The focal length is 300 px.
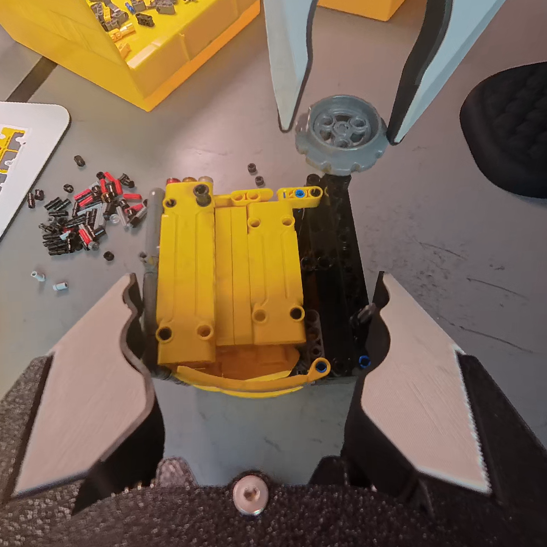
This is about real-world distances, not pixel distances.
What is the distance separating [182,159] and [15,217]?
165mm

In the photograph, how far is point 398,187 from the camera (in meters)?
0.262

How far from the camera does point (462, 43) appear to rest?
0.371ft

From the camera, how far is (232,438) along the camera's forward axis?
0.184 meters

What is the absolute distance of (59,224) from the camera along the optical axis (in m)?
0.269

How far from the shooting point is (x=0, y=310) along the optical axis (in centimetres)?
23.8

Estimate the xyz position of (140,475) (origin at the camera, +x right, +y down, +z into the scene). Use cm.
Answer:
(-3.1, 4.7, 6.5)

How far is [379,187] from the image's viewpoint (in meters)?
0.263

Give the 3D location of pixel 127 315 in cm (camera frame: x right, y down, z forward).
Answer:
(-4.8, 1.4, 9.7)

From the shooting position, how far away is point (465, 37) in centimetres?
11.2

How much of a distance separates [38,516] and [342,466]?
55mm

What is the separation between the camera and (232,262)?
14.1 cm

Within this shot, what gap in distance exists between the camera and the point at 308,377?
0.123 m

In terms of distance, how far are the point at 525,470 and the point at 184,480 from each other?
66 mm

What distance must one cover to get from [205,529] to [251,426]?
6.10 inches

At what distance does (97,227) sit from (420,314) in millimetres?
265

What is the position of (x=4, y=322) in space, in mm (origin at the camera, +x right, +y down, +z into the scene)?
(-217, 41, 233)
